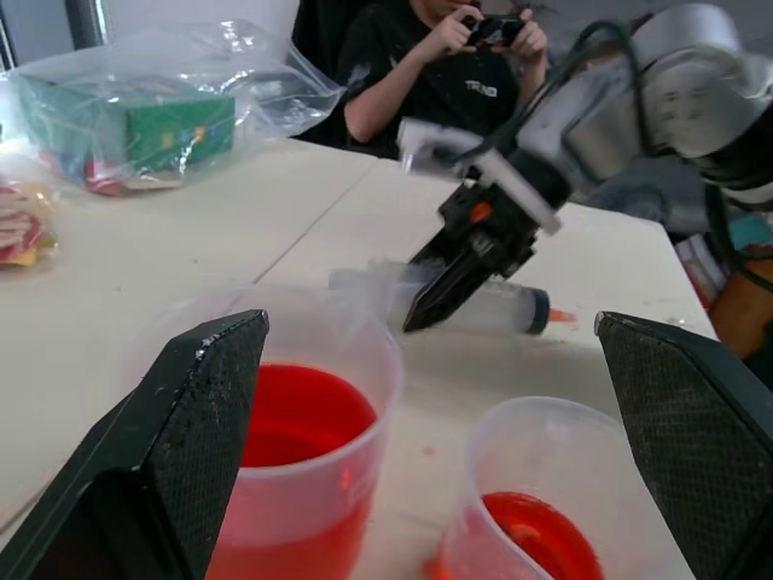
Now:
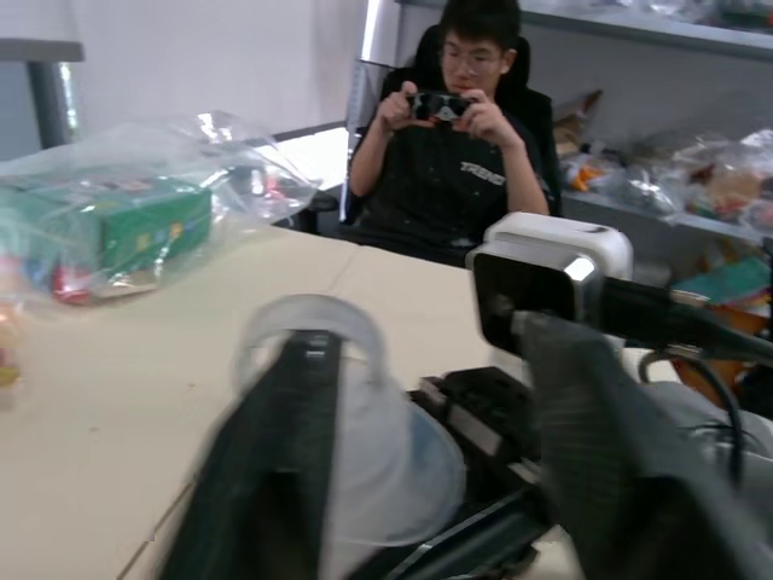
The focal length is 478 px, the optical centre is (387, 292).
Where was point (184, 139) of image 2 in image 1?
[205, 46]
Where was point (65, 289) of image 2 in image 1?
[97, 176]
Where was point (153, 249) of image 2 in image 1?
[178, 148]
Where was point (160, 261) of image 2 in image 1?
[183, 160]
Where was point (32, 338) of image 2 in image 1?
[67, 220]
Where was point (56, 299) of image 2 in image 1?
[89, 189]
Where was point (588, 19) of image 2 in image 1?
out of view
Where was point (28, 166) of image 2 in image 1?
[59, 64]
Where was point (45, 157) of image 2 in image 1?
[76, 57]
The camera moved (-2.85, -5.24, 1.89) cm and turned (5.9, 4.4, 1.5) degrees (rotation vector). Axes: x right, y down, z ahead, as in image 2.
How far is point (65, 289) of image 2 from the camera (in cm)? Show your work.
Match in image 1: (97, 176)
Lens distortion: small
Corrected for the turn = (97, 176) rotated by (-5.9, -4.4, -1.5) degrees = (48, 231)
Parallax in y = 231 - 289 = -58 px
Pixels from centre = 231 - 292 = -61 px
Depth = (focal length · move down - pixels from centre · move ahead) / parallax = (478 · (-5.24) - (-61) · 1.89) / (-58) = (-2504.72 - (-115.29)) / (-58) = -2389.43 / (-58) = 41.2 cm
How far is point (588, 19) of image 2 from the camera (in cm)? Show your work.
Match in image 1: out of view, so can't triangulate
Depth ≈ 127.4 cm
